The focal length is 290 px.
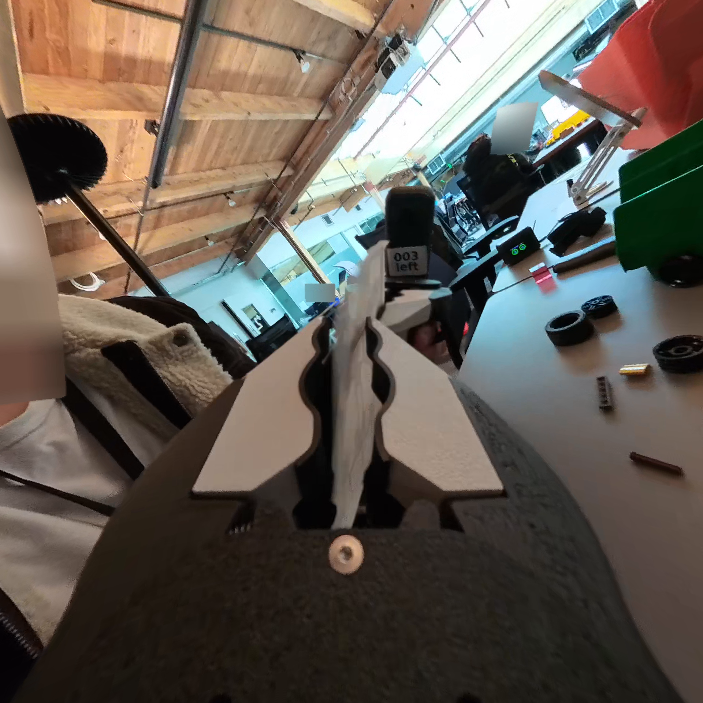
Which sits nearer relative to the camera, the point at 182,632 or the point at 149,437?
the point at 182,632

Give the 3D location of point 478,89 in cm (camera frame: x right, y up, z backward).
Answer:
(209.9, 432.8, -488.0)

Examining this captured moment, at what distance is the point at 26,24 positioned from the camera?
1953 millimetres

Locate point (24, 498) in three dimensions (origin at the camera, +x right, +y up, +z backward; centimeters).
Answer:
(-24.2, -10.9, -21.8)

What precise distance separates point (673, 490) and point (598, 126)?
2.70 metres

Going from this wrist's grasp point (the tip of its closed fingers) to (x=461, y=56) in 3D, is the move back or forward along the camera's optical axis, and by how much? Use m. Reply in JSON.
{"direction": "forward", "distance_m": 4.523}

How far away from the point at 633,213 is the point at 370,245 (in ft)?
3.03

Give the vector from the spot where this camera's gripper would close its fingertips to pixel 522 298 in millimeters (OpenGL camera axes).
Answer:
(305, 79, -372)

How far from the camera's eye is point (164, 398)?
11.32 inches

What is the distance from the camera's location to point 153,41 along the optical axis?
2.52m

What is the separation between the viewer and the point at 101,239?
4.01m

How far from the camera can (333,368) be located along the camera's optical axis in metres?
0.13

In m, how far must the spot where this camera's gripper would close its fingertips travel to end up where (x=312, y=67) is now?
5.29

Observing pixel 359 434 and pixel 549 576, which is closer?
pixel 549 576

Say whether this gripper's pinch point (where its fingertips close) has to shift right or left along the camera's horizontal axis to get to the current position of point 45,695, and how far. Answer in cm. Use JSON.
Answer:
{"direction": "left", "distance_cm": 4.0}

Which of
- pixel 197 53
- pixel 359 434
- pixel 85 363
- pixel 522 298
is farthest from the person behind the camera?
pixel 197 53

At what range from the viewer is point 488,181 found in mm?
2610

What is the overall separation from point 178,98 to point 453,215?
330.8 centimetres

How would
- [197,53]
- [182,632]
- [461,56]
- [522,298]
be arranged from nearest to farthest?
1. [182,632]
2. [522,298]
3. [197,53]
4. [461,56]

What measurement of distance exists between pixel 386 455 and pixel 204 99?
4393 mm

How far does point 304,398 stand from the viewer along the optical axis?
0.09m

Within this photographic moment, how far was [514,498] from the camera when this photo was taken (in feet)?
0.20

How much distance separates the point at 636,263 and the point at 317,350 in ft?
1.34

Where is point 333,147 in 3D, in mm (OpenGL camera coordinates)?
(-297, 3341, -4828)

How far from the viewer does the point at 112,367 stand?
27.3 cm

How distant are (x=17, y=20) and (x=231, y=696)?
11.791 ft
